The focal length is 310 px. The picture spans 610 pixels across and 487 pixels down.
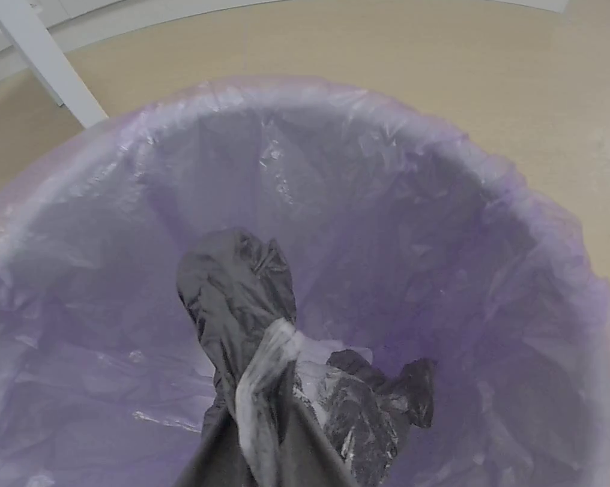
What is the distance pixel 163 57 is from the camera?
0.509 metres

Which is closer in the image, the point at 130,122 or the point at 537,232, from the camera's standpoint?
the point at 537,232

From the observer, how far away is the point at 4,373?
0.086 meters

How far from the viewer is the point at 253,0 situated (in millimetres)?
559

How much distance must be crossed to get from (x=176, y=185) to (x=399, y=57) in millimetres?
505

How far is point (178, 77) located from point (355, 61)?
1.014ft

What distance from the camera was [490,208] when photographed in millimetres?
96

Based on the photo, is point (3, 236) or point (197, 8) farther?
point (197, 8)

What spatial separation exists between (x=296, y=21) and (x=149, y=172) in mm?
585

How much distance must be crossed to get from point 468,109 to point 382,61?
160 millimetres

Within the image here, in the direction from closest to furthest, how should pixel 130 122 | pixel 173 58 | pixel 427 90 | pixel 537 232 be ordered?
pixel 537 232, pixel 130 122, pixel 427 90, pixel 173 58

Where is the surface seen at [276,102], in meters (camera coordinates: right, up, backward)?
(-0.010, 0.052, -0.109)

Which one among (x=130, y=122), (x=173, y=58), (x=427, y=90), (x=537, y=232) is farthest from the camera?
(x=173, y=58)

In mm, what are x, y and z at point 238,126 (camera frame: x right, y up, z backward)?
(-24, 44, -111)

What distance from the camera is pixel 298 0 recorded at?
56.5 centimetres

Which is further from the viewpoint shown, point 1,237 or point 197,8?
point 197,8

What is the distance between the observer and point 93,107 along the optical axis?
0.779 ft

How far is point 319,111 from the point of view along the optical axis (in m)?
0.108

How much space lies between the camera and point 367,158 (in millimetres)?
112

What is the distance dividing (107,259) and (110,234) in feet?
0.045

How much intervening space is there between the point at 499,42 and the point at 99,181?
0.710 m

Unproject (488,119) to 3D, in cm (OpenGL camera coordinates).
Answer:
(27.6, 17.9, -41.5)

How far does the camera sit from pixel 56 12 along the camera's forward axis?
451 millimetres
